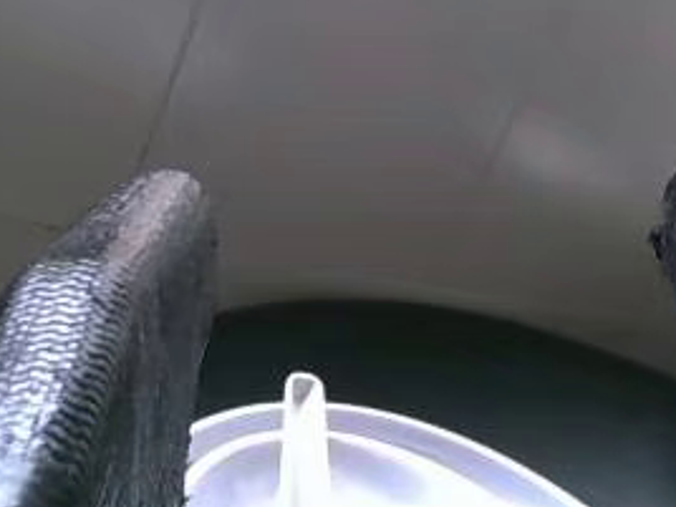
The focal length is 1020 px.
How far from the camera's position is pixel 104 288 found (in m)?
0.073

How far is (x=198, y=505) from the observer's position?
0.303 m

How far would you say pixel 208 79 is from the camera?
0.469 meters

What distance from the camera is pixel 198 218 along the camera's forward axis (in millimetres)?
98

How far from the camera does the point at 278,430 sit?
0.360 meters

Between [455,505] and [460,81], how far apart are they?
0.246 meters

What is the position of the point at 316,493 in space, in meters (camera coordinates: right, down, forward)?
(-0.007, 0.073, 0.323)

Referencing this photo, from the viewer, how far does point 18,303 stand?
72mm

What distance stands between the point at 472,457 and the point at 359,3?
215 millimetres

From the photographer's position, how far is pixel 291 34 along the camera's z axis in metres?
0.473

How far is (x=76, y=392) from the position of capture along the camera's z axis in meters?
0.065

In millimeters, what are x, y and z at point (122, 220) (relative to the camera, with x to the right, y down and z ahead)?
(-18, -3, 87)

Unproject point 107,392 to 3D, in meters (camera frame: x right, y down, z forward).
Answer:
(-0.015, 0.009, 0.066)

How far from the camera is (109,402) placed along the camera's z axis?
2.60 inches
